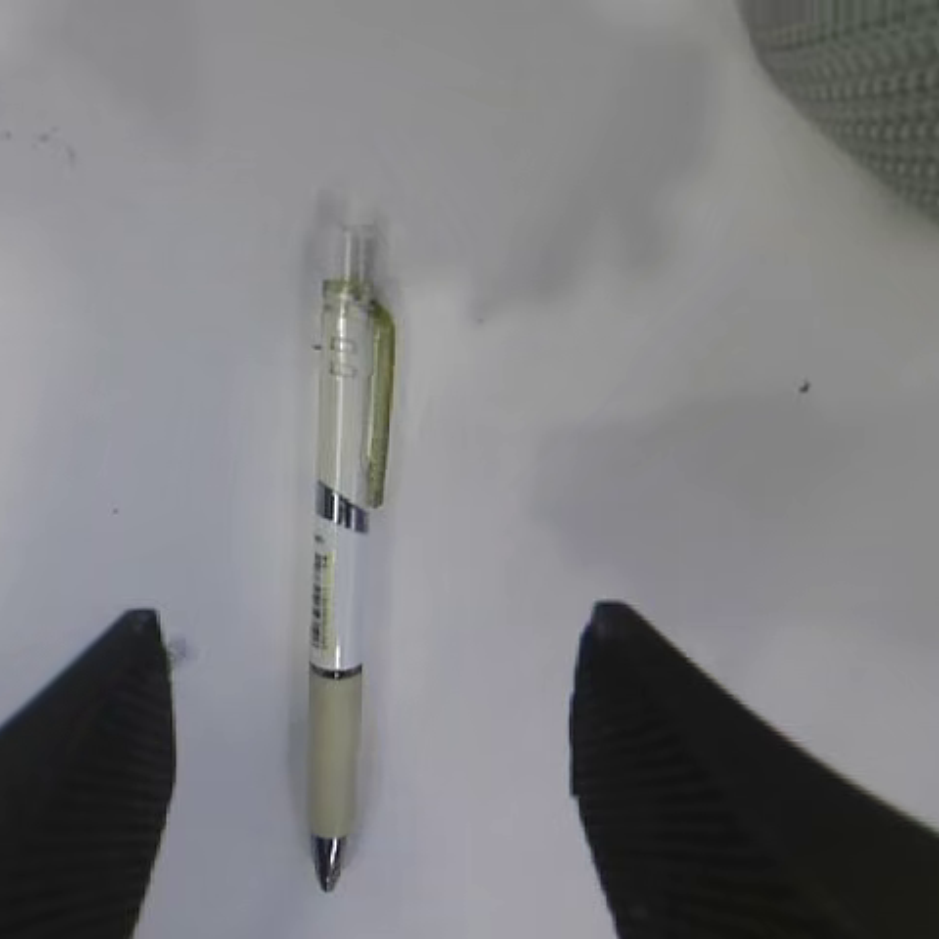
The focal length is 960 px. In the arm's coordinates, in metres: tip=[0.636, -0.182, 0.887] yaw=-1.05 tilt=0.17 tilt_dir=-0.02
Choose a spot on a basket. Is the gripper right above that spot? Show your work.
Basket: pixel (900, 96)
Where the gripper would land: (325, 436)
Offset right in the picture ≈ 0.091 m
Offset up in the picture ≈ 0.066 m
Picture right, in the arm's axes = (cos(yaw), sin(yaw)) = (cos(-1.05), sin(-1.05)) = (0.498, -0.867)
Picture up, in the arm's axes = (-sin(yaw), cos(yaw)) = (0.867, 0.498)
Move = offset right · picture right + offset up · picture up = 0.091 · (0.498, -0.867) + 0.066 · (0.867, 0.498) = (0.103, -0.046) m
Target = tip + move = (0.636, -0.182) + (0.103, -0.046) = (0.739, -0.228) m
Length of the move = √(0.103² + (-0.046)²) = 0.113 m
Lined up (within 0.02 m)? 0.113 ≥ 0.02, so no
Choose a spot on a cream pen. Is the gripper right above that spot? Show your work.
Cream pen: pixel (345, 587)
Where the gripper would land: (325, 436)
Offset right in the picture ≈ 0.004 m
Offset up in the picture ≈ -0.033 m
Picture right, in the arm's axes = (cos(yaw), sin(yaw)) = (cos(-1.05), sin(-1.05)) = (0.498, -0.867)
Picture up, in the arm's axes = (-sin(yaw), cos(yaw)) = (0.867, 0.498)
Move = offset right · picture right + offset up · picture up = 0.004 · (0.498, -0.867) + (-0.033) · (0.867, 0.498) = (-0.027, -0.020) m
Target = tip + move = (0.636, -0.182) + (-0.027, -0.020) = (0.609, -0.202) m
Length of the move = √((-0.027)² + (-0.020)²) = 0.034 m
Lined up (within 0.02 m)? 0.034 ≥ 0.02, so no
